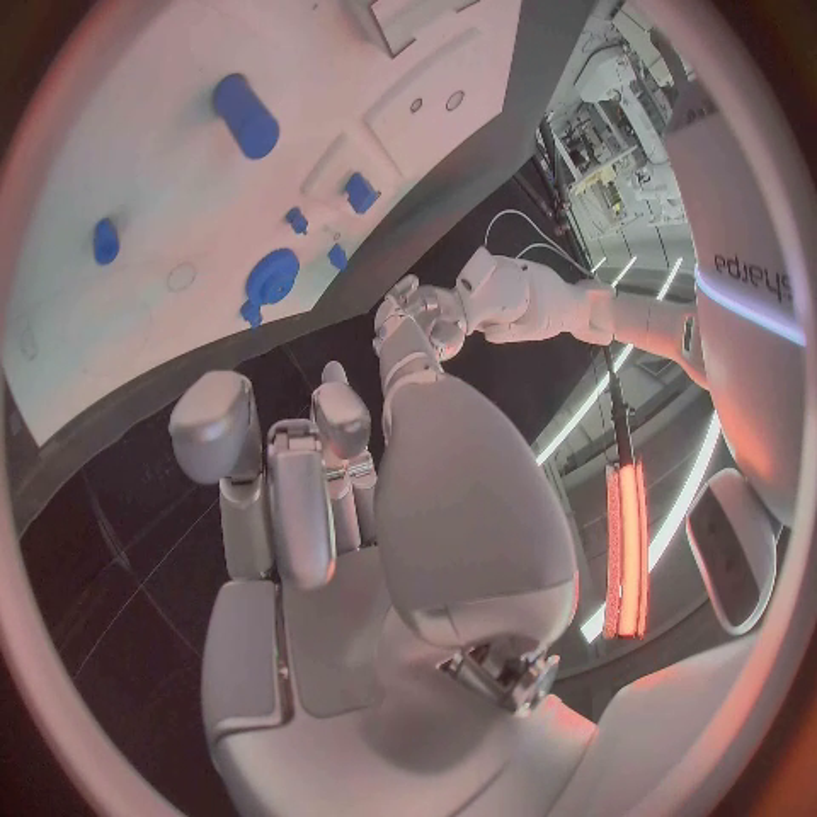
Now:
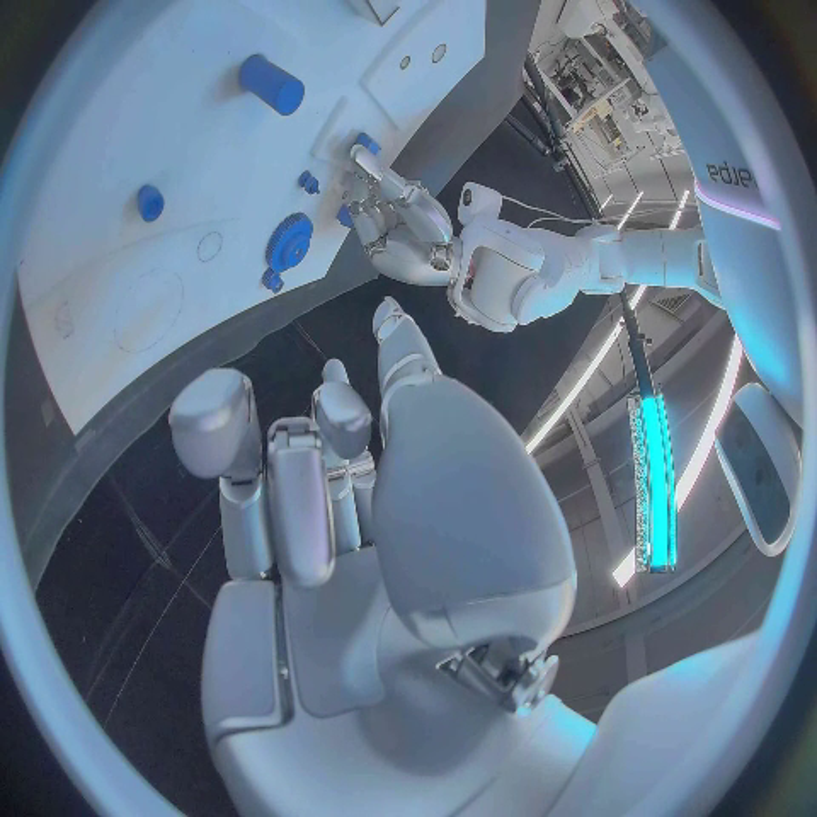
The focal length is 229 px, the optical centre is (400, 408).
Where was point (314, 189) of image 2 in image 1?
[302, 227]
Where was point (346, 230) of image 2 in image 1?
[337, 269]
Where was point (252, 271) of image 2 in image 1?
[230, 302]
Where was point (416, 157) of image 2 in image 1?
[417, 205]
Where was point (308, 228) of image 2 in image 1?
[295, 265]
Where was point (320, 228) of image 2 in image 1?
[308, 266]
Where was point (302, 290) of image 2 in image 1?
[285, 321]
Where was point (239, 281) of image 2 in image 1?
[214, 311]
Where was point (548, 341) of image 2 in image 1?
[532, 396]
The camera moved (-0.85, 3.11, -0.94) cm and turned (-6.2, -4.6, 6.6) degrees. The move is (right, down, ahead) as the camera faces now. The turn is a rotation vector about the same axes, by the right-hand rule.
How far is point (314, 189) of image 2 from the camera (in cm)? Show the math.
Same point in image 1: (302, 227)
Lens distortion: too large to triangulate
Depth ≈ 16.6 cm
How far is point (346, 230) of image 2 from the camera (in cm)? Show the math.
Same point in image 1: (337, 269)
Lens distortion: too large to triangulate
Depth ≈ 32.4 cm
